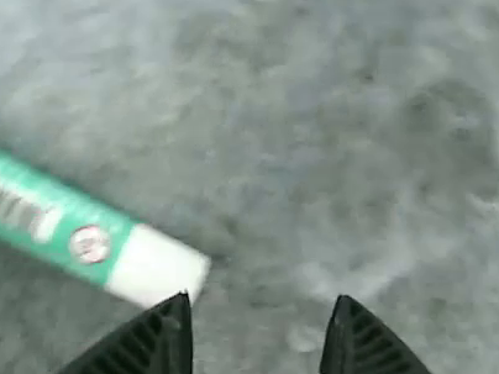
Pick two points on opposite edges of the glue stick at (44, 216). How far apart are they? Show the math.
Real size ≈ 2.0 cm
Opposite edges: (27, 251), (61, 183)
Apparent size = √((61 - 27)² + (251 - 183)²) = 76 px
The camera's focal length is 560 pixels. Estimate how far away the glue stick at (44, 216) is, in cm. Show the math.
Depth = focal length · real size / apparent size = 560 · 2.0 / 76 = 14.7 cm
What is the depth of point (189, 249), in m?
0.158
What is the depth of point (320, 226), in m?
0.162
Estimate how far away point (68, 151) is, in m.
0.152
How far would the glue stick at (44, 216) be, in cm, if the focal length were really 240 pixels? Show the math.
Depth = focal length · real size / apparent size = 240 · 2.0 / 76 = 6.3 cm
